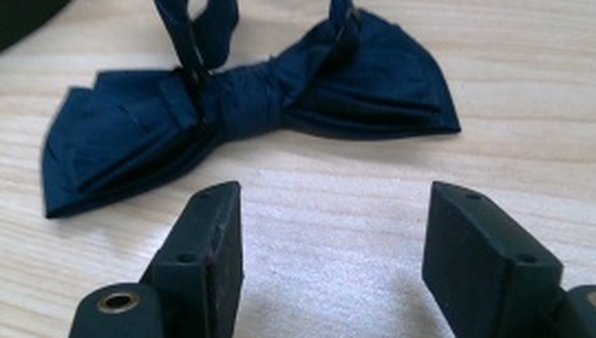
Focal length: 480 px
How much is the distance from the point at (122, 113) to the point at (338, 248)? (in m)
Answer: 0.070m
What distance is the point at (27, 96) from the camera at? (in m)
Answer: 0.158m
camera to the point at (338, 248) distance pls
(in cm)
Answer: 12.3cm
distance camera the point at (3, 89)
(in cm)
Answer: 16.1cm
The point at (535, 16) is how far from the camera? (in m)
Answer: 0.173m
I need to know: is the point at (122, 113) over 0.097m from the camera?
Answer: yes
